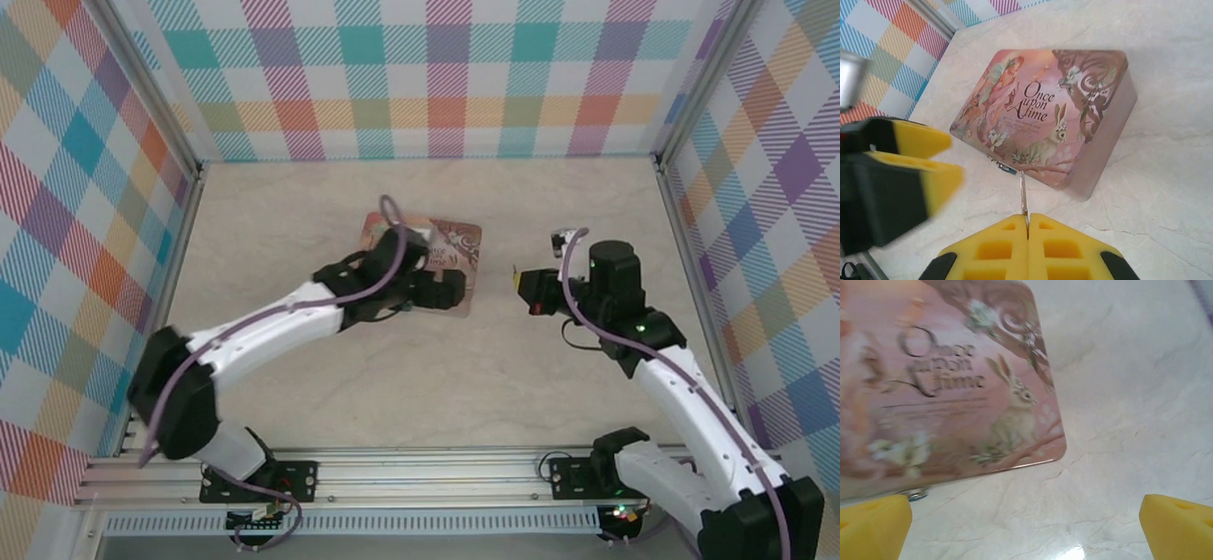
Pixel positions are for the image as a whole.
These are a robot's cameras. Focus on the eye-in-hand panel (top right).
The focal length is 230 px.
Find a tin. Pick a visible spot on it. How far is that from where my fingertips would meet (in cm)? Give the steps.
Where the fingertips would meet: at (1027, 227), depth ≈ 9.3 cm
Tin: at (1044, 117), depth ≈ 28.9 cm
Forward = object depth - fingertip depth = 28.9 - 9.3 = 19.6 cm
Right of the fingertips ≈ 2.4 cm
Down from the fingertips ≈ -6.5 cm
Distance = sqrt(forward^2 + right^2 + down^2) = sqrt(19.6^2 + 2.4^2 + (-6.5)^2) = 20.8 cm
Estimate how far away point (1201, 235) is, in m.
0.223
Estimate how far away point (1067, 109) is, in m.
0.274
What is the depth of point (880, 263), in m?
0.489
